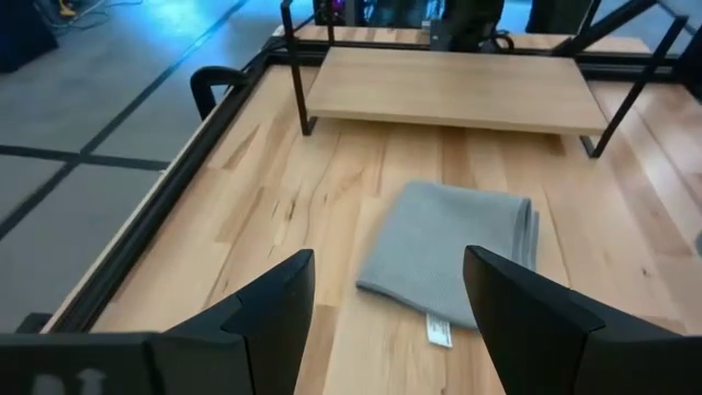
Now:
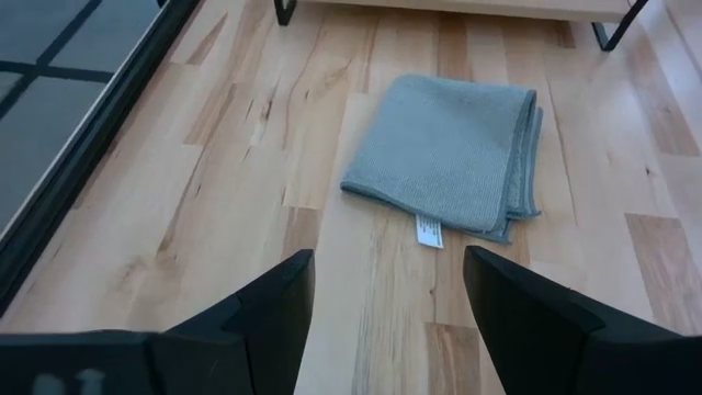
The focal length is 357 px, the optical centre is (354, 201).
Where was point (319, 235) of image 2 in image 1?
[336, 331]
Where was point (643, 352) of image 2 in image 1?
on the gripper
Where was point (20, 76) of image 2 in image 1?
[63, 163]
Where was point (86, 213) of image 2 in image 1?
[122, 306]
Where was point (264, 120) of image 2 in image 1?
[288, 221]
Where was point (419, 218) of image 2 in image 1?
[429, 317]
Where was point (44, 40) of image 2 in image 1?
[91, 133]
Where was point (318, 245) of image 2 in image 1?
[335, 341]
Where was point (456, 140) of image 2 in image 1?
[461, 243]
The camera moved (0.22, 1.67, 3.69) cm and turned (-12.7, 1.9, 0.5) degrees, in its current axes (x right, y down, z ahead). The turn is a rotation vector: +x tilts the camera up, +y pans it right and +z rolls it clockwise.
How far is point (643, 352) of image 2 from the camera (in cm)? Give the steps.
In image 1: it moves with the camera, so can't triangulate
Depth ≈ 4.7 cm
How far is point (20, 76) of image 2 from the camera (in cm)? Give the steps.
In image 1: (63, 163)
Lens distortion: small
With the camera's turn undone = (63, 163) rotated by (12.7, -1.9, -0.5) degrees = (27, 80)
Disparity in x = 27 - 20 = 7 px, too small to triangulate
Depth ≈ 164.6 cm
